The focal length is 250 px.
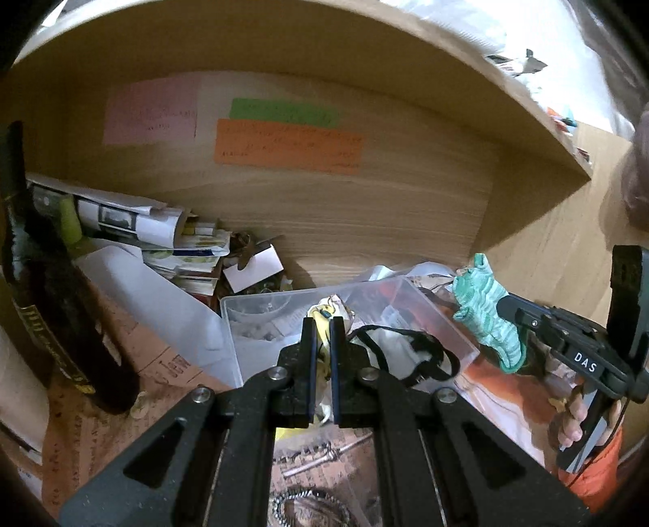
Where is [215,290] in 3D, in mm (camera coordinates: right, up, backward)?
(-132, -35, -283)

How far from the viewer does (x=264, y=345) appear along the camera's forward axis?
0.954ft

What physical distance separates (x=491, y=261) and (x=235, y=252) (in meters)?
0.488

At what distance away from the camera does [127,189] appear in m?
0.259

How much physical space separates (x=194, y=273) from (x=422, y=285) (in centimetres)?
44.2

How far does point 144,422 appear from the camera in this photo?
163 mm

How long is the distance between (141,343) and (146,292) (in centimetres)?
5.1

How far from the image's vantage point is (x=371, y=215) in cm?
39.4

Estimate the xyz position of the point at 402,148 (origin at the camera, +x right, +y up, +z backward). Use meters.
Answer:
(0.121, 0.175, -0.344)

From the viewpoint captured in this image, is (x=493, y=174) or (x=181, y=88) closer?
(x=181, y=88)

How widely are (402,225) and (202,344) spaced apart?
1.190 ft

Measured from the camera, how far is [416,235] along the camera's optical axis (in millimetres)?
441

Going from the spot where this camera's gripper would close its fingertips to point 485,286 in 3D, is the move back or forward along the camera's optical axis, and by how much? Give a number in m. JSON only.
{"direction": "forward", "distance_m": 0.047}

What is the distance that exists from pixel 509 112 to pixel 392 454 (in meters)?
0.267

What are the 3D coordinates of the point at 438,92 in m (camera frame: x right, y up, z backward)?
(0.119, 0.176, -0.195)

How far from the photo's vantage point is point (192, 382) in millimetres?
204

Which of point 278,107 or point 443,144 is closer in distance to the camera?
point 278,107

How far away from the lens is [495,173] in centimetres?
40.6

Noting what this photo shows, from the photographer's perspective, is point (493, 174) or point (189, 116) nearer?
point (189, 116)

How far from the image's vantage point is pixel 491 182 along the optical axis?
41.7 cm

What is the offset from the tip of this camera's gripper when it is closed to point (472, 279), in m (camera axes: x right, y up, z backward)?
(0.129, 0.020, -0.058)

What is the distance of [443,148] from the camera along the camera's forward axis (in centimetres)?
35.8

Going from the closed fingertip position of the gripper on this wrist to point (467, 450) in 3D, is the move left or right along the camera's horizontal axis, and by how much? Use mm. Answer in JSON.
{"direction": "right", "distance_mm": 37}

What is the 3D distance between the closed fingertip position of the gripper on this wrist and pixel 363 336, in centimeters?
16.9

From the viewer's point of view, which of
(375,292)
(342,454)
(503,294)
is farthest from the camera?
(375,292)

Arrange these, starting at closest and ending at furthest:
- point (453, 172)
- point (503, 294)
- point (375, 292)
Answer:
point (503, 294)
point (375, 292)
point (453, 172)

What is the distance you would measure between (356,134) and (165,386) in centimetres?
39.9
